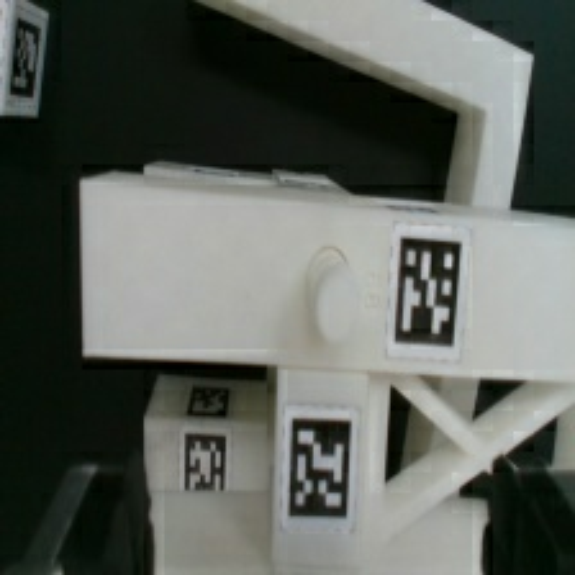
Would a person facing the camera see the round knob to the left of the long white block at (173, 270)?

yes

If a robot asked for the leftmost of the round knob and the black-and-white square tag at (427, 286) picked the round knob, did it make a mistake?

no

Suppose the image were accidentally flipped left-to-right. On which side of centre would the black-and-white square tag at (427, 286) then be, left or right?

left

